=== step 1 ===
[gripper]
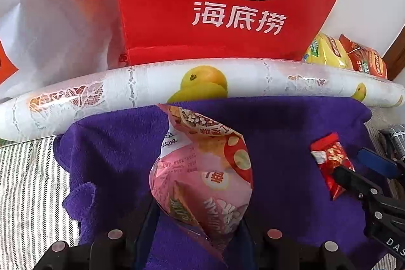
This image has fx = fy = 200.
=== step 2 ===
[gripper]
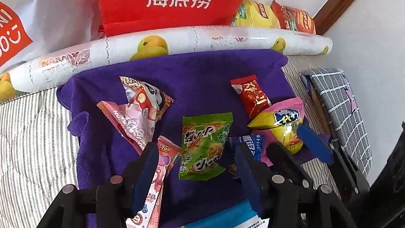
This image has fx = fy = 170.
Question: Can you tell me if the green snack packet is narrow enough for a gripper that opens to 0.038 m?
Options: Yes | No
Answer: No

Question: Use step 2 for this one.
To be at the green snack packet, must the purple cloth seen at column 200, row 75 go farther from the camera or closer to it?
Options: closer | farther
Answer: closer

